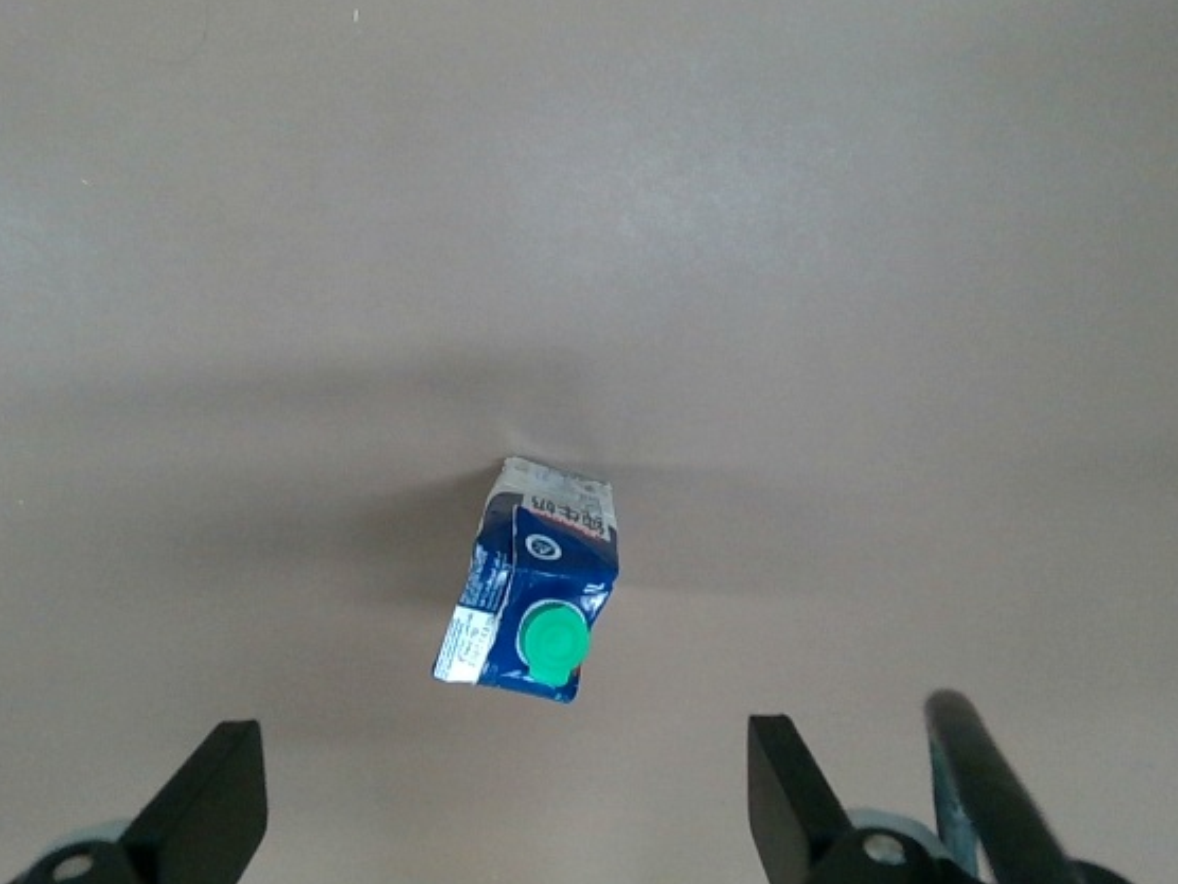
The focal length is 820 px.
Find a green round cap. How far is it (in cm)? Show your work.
Position in the image: (551, 634)
Opposite edges: (534, 679), (570, 607)
Apparent span = sqrt((570 - 534)^2 + (679 - 607)^2) = 80 px
True span: about 3.6 cm
Distance = focal length * true span / apparent span = 820 * 3.6 / 80 = 36.9 cm
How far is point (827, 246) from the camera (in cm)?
53.9
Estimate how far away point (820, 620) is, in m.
0.590
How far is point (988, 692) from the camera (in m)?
0.602
